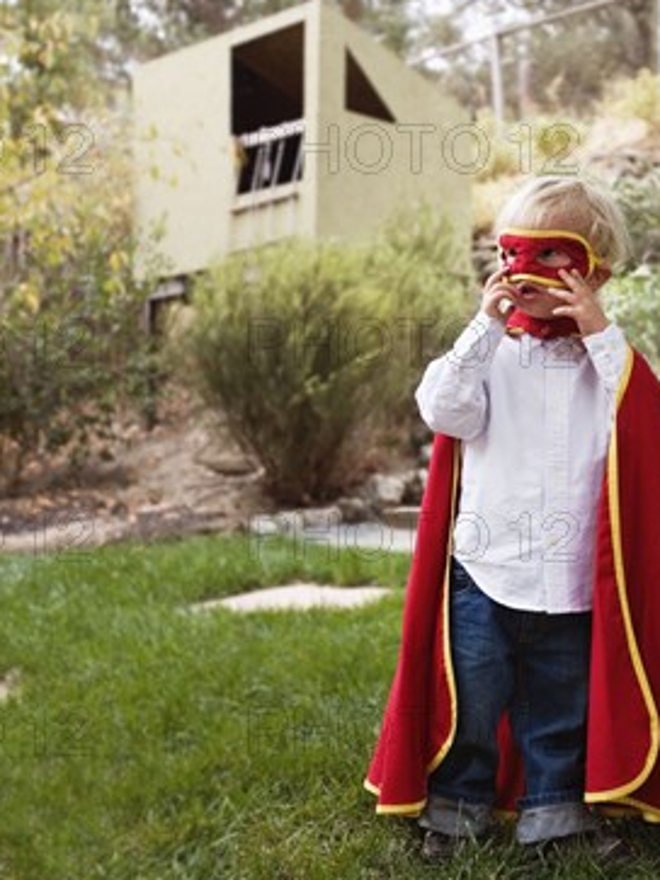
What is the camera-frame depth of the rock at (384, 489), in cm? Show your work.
Edges: (363, 491), (407, 491)
True size across the line of sight ≈ 29.4 cm
Size in pixels = 407 − 363 = 44 px
Focal length ≈ 1140 px
Distance = focal length × true size / size in pixels = 1140 × 29.4 / 44 = 761.7 cm
